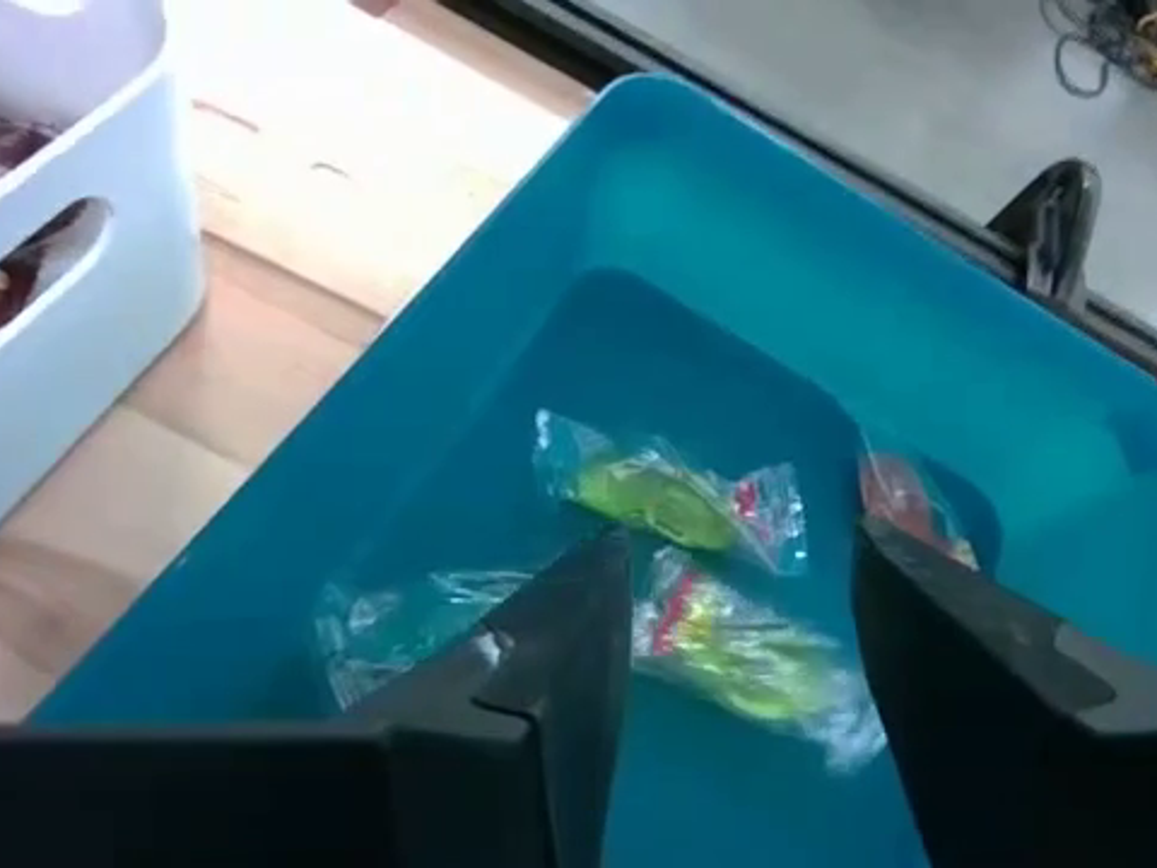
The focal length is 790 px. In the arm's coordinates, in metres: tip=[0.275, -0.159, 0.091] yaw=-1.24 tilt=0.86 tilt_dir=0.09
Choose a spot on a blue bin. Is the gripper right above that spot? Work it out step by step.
Blue bin: pixel (683, 297)
Going straight down, the gripper lands at: (622, 680)
Error right in the image ~ 0.015 m
Error up in the image ~ 0.122 m
Image right, in the arm's axes = (cos(yaw), sin(yaw)) = (cos(-1.24), sin(-1.24)) = (0.325, -0.946)
Image up, in the arm's axes = (-sin(yaw), cos(yaw)) = (0.946, 0.325)
Move = error right * image right + error up * image up = 0.015 * (0.325, -0.946) + 0.122 * (0.946, 0.325) = (0.120, 0.025) m
Target = tip + move = (0.275, -0.159) + (0.120, 0.025) = (0.395, -0.134) m
Length of the move = sqrt(0.120**2 + 0.025**2) = 0.123 m
Lined up (within 0.02 m)? 0.123 >= 0.02, so no
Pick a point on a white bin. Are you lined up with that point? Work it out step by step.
White bin: pixel (61, 61)
Going straight down, the gripper lands at: (622, 680)
Error right in the image ~ -0.143 m
Error up in the image ~ 0.118 m
Image right, in the arm's axes = (cos(yaw), sin(yaw)) = (cos(-1.24), sin(-1.24)) = (0.325, -0.946)
Image up, in the arm's axes = (-sin(yaw), cos(yaw)) = (0.946, 0.325)
Move = error right * image right + error up * image up = -0.143 * (0.325, -0.946) + 0.118 * (0.946, 0.325) = (0.065, 0.174) m
Target = tip + move = (0.275, -0.159) + (0.065, 0.174) = (0.340, 0.015) m
Length of the move = sqrt(0.065**2 + 0.174**2) = 0.186 m
Lined up (within 0.02 m)? 0.186 >= 0.02, so no
